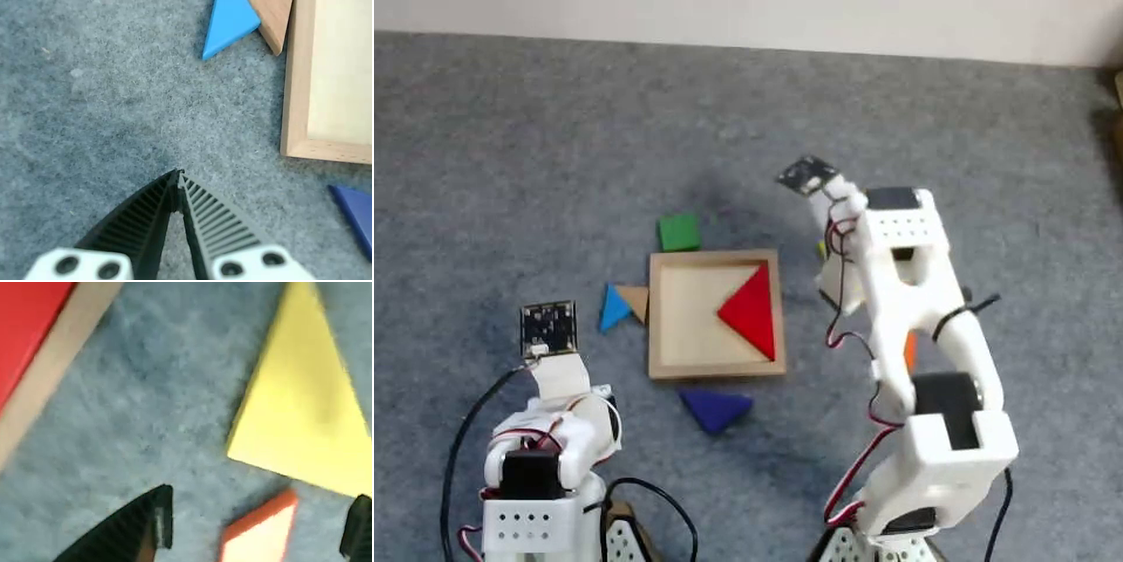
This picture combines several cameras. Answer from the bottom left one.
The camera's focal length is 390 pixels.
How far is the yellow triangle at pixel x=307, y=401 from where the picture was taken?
Roughly 0.14 meters.

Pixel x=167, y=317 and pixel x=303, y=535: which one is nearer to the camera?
Pixel x=167, y=317.

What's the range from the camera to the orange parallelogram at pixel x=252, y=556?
Roughly 0.16 meters.

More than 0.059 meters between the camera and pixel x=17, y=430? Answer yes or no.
Yes.

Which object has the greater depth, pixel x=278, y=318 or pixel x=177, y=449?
Pixel x=177, y=449.

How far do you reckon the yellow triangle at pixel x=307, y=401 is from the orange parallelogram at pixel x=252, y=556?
Roughly 0.07 meters.

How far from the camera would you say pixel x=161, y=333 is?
Roughly 0.14 meters.

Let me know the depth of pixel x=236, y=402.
Roughly 0.14 meters.

